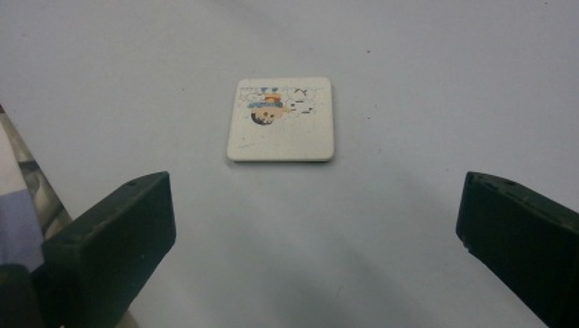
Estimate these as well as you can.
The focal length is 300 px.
estimated depth of point (122, 29): 228 mm.
point (292, 248) compared to point (115, 108), nearer: Point (292, 248).
lens-to-point (514, 48) distance: 193 mm.
Euclidean distance point (347, 137) to point (115, 108): 147 mm.
point (81, 175) camera range: 166 mm.
point (232, 166) distance from viewpoint: 163 mm.
measured distance point (292, 248) to point (81, 175): 126 mm.
